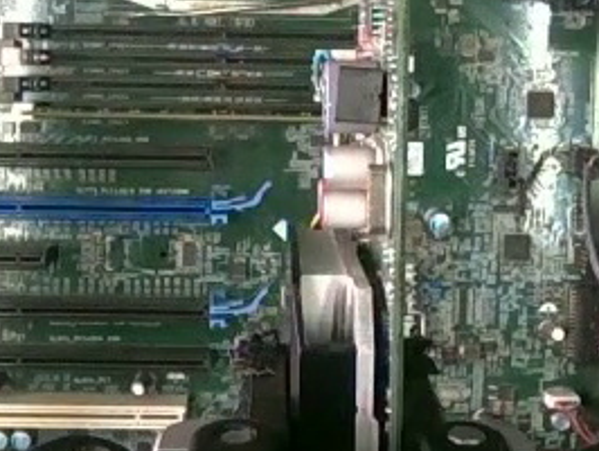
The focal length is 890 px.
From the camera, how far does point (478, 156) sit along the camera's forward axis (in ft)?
1.18

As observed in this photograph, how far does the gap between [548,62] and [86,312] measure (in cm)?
21.1

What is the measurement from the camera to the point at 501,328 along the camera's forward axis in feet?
1.22

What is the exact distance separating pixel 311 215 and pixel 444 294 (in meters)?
0.06

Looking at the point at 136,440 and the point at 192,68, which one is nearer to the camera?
the point at 192,68

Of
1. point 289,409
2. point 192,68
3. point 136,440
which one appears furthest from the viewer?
point 136,440

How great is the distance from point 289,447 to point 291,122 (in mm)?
240

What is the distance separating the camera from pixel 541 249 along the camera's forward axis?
366mm

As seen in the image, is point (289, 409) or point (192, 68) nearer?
point (289, 409)

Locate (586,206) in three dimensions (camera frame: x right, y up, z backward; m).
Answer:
(0.104, 0.007, -0.326)

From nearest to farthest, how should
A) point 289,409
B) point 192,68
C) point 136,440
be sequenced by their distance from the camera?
point 289,409
point 192,68
point 136,440

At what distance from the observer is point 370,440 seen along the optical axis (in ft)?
0.40

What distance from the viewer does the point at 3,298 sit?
0.36 metres

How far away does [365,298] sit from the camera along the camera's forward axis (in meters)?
0.13

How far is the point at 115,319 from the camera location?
361 millimetres

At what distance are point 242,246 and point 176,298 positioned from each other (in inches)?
1.31

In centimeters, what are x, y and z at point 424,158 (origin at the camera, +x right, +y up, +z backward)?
(5.0, 2.7, -35.7)

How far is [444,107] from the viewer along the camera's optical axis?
35.4 cm

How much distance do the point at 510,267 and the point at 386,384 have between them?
253 millimetres

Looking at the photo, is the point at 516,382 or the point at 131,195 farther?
the point at 516,382

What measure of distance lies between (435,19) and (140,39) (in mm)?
117

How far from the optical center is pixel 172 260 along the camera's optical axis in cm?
35.9

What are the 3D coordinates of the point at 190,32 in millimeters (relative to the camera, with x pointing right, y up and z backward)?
(-43, 76, -342)
